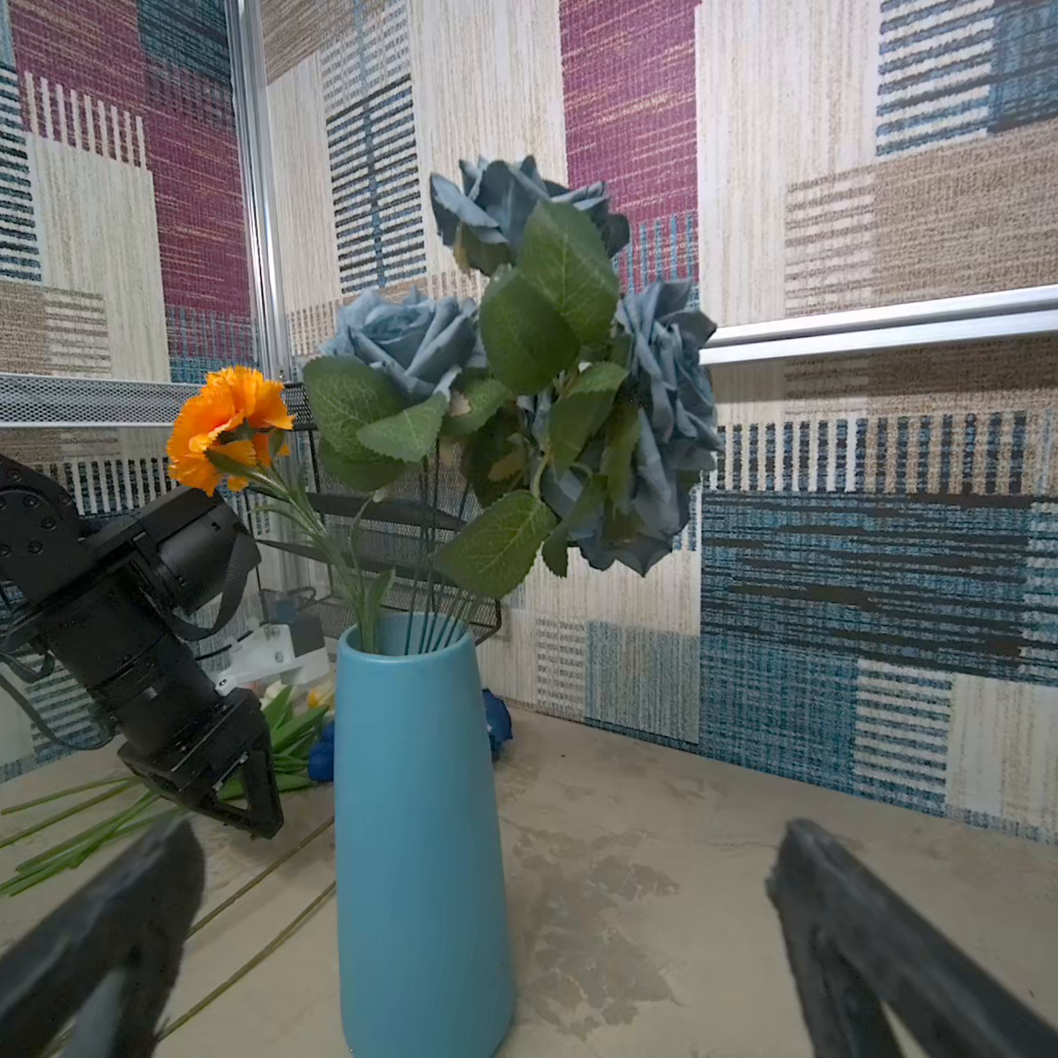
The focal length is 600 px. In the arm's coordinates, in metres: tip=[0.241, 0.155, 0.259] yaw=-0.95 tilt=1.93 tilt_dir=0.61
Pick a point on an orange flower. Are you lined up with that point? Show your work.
Orange flower: at (227, 416)
Spot straight below the gripper: below the image
Error right in the image ≈ -0.140 m
Error up in the image ≈ 0.253 m
Image right, in the arm's axes = (cos(yaw), sin(yaw)) = (cos(-0.95), sin(-0.95)) = (0.582, -0.813)
Image up, in the arm's axes = (-sin(yaw), cos(yaw)) = (0.813, 0.582)
Move = error right × image right + error up × image up = -0.140 × (0.582, -0.813) + 0.253 × (0.813, 0.582) = (0.124, 0.261) m
Target = tip + move = (0.241, 0.155) + (0.124, 0.261) = (0.365, 0.416) m
Distance to move = √(0.124² + 0.261²) = 0.289 m
Lined up (within 0.02 m)? 0.289 ≥ 0.02, so no
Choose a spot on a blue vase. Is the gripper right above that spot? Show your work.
Blue vase: at (421, 901)
Spot straight below the gripper: below the image
Error right in the image ≈ -0.036 m
Error up in the image ≈ 0.180 m
Image right, in the arm's axes = (cos(yaw), sin(yaw)) = (cos(-0.95), sin(-0.95)) = (0.582, -0.813)
Image up, in the arm's axes = (-sin(yaw), cos(yaw)) = (0.813, 0.582)
Move = error right × image right + error up × image up = -0.036 × (0.582, -0.813) + 0.180 × (0.813, 0.582) = (0.125, 0.134) m
Target = tip + move = (0.241, 0.155) + (0.125, 0.134) = (0.366, 0.289) m
Distance to move = √(0.125² + 0.134²) = 0.183 m
Lined up (within 0.02 m)? 0.183 ≥ 0.02, so no
